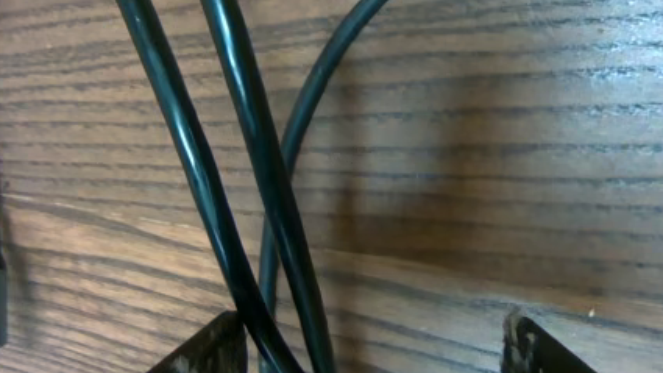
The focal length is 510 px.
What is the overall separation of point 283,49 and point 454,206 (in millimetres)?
55

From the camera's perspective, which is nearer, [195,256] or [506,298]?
[506,298]

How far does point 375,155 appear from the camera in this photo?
0.385 feet

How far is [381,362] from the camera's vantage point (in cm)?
12.4

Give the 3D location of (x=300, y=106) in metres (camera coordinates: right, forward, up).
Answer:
(-0.007, 0.120, 0.019)

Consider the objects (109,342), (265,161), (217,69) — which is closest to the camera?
(265,161)

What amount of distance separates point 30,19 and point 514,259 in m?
0.142

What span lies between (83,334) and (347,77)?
107 mm

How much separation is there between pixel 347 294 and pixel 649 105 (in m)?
0.079

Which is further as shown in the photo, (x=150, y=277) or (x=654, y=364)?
(x=150, y=277)

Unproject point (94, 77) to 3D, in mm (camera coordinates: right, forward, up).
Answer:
(-63, 140, 29)

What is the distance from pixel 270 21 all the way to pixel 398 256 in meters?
0.064

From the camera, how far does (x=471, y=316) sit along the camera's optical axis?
0.377 feet

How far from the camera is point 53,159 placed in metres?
0.149

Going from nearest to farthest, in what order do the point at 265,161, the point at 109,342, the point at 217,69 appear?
the point at 265,161, the point at 217,69, the point at 109,342

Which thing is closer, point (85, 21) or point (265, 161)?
point (265, 161)

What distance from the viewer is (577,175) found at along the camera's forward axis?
0.338 feet

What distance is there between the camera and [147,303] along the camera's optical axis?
145 millimetres

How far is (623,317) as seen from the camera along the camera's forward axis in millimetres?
104

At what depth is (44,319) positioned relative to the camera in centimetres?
15.8

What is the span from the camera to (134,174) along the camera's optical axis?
140 mm

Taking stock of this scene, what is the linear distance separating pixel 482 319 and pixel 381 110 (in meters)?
0.053

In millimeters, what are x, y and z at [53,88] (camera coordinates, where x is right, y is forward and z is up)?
(-76, 145, 27)
